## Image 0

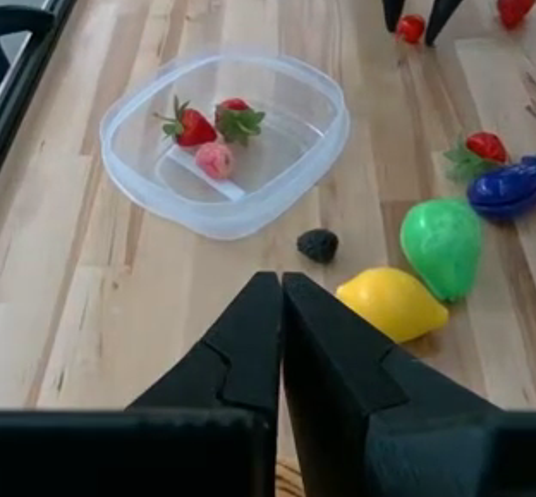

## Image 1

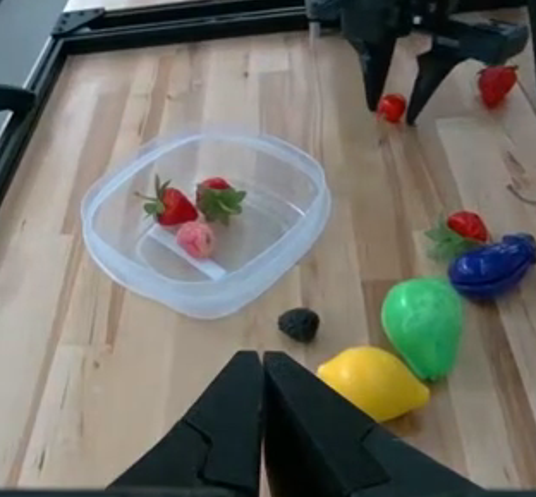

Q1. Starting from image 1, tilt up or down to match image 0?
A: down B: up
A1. A

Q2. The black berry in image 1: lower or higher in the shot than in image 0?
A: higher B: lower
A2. B

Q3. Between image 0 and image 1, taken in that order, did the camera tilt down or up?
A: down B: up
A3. B

